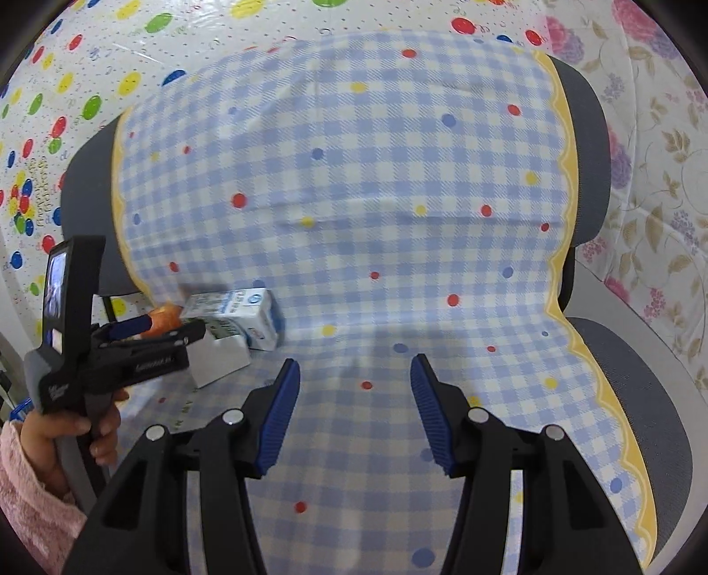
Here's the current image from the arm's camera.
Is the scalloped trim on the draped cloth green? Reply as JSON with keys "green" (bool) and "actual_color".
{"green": false, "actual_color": "yellow"}
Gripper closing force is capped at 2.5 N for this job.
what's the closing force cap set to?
The closing force is capped at 2.5 N.
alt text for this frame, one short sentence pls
A hand holds a black gripper device near a few small items on a cloth-draped chair.
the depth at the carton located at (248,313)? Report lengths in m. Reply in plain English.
0.260 metres, roughly.
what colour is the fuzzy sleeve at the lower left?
light pink
